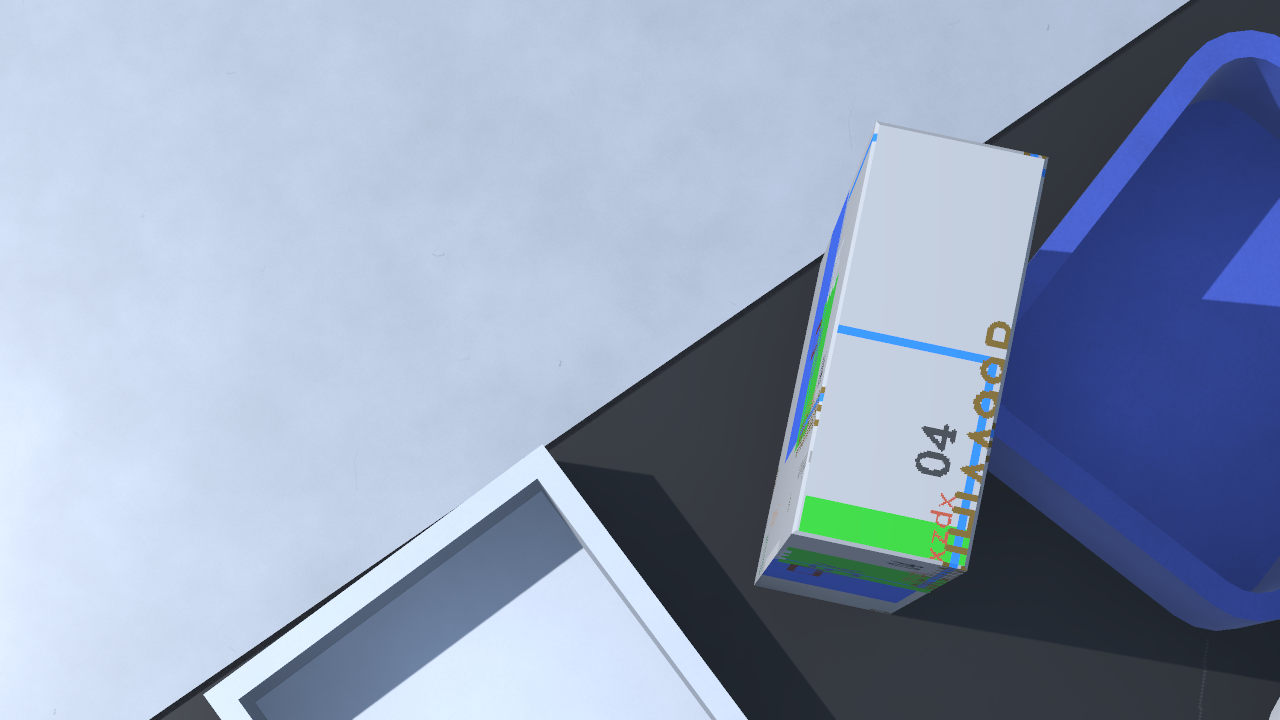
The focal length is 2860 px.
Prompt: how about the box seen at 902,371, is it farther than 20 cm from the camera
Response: yes

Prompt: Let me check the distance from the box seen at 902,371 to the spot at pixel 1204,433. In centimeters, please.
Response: 19.7 cm

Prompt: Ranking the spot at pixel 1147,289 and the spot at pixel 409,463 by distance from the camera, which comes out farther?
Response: the spot at pixel 409,463

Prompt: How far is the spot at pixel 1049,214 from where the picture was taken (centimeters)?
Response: 77.3 cm

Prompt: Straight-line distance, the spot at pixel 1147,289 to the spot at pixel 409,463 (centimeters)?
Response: 69.1 cm

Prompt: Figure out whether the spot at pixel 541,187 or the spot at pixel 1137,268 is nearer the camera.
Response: the spot at pixel 1137,268

